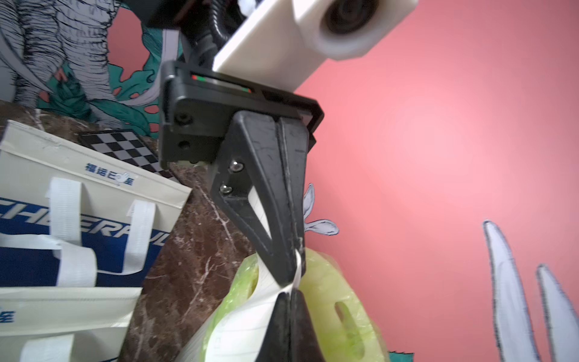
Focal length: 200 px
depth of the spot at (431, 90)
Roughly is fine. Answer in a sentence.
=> Along the camera's viewing axis, the spot at (431, 90) is 19 inches out.
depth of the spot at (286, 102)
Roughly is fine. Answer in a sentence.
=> Along the camera's viewing axis, the spot at (286, 102) is 5 inches out.
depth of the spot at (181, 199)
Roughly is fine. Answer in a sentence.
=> Along the camera's viewing axis, the spot at (181, 199) is 13 inches out.
